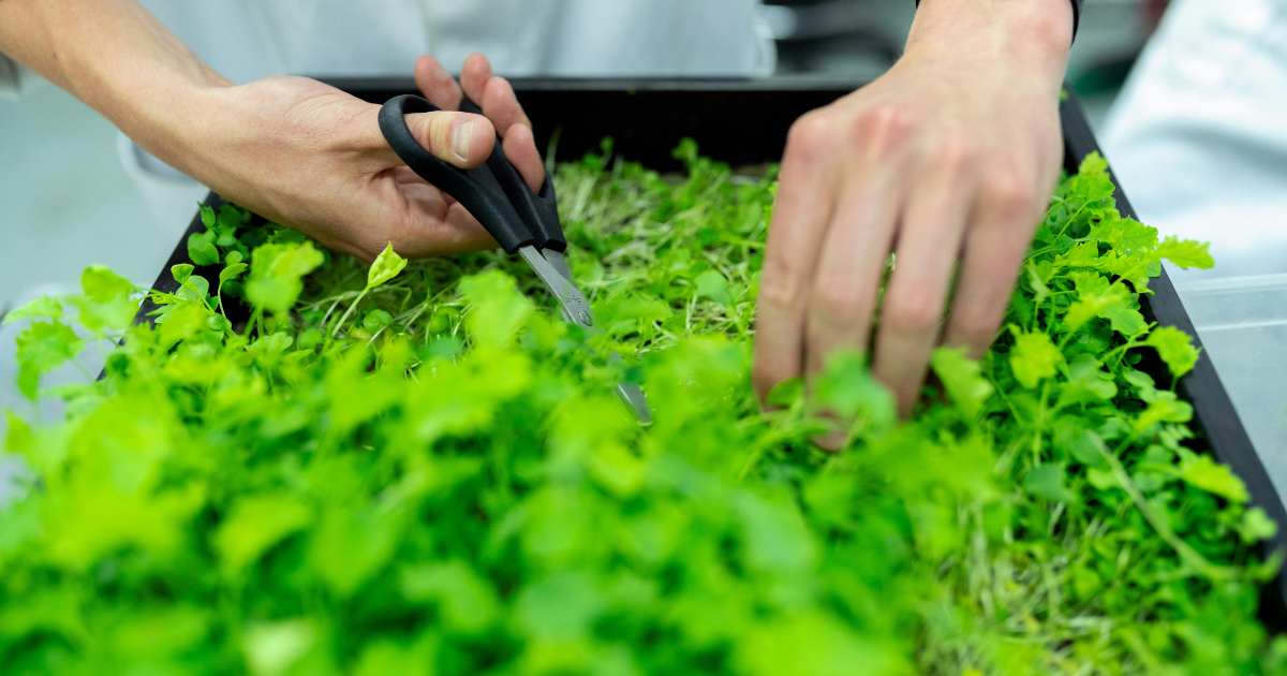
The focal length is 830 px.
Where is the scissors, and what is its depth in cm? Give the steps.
Location: (503, 215)
Endpoints: (398, 97), (650, 421)
Span in pixels = sqrt((650 - 398)^2 + (421 - 97)^2) = 410 px
Actual span ≈ 17.2 cm
Depth = focal length * actual span / span in pixels = 830 * 17.2 / 410 = 34.8 cm
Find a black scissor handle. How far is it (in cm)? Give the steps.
Location: (456, 178)
Endpoints: (381, 107), (530, 244)
Span in pixels = sqrt((530 - 381)^2 + (244 - 107)^2) = 202 px
Actual span ≈ 8.4 cm
Depth = focal length * actual span / span in pixels = 830 * 8.4 / 202 = 34.5 cm
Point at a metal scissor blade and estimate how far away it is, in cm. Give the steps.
Location: (579, 316)
Endpoints: (530, 246), (650, 423)
Span in pixels = sqrt((650 - 530)^2 + (423 - 246)^2) = 214 px
Actual span ≈ 8.8 cm
Depth = focal length * actual span / span in pixels = 830 * 8.8 / 214 = 34.1 cm
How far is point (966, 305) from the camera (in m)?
0.271
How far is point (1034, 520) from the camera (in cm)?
28.2
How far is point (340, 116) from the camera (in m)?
0.352
